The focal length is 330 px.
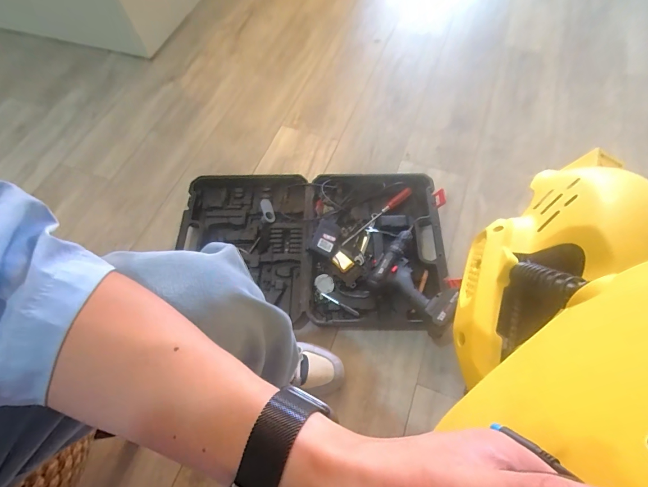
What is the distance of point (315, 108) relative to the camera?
1.072 meters

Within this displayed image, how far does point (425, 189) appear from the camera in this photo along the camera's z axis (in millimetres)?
875

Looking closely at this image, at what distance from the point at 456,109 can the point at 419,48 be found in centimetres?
32.9

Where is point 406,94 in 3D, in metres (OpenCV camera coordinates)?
(0.268, -0.485, 1.092)

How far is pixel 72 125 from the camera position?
99.7 centimetres

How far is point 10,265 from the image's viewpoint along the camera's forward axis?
0.664 feet

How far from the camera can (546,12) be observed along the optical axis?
1.214 meters

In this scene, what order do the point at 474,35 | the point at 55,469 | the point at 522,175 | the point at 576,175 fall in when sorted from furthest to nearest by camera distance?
the point at 474,35, the point at 522,175, the point at 576,175, the point at 55,469

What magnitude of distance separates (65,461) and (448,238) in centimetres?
84.7

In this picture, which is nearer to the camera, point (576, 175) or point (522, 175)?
point (576, 175)

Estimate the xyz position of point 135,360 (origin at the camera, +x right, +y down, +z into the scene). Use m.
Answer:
(-0.100, 0.062, 0.177)

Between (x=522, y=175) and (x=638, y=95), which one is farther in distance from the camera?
(x=638, y=95)

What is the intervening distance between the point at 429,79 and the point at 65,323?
1.220 m

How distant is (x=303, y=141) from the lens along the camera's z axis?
101.4 cm

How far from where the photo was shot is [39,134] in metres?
1.039

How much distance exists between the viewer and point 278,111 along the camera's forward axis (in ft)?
3.533

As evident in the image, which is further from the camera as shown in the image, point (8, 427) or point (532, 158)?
point (532, 158)

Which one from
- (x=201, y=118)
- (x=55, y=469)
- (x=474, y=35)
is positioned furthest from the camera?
(x=474, y=35)

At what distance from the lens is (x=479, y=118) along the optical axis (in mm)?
1035

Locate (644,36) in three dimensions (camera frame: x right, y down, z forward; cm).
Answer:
(108.5, -70.0, 113.2)

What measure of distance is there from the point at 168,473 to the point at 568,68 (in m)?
1.595

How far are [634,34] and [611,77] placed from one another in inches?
8.12

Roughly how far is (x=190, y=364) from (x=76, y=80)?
4.126 feet
